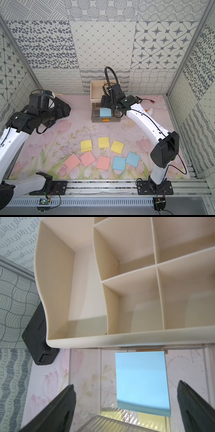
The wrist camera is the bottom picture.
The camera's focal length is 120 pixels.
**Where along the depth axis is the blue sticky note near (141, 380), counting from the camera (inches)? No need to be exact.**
7 inches

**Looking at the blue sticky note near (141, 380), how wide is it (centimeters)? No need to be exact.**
7 centimeters

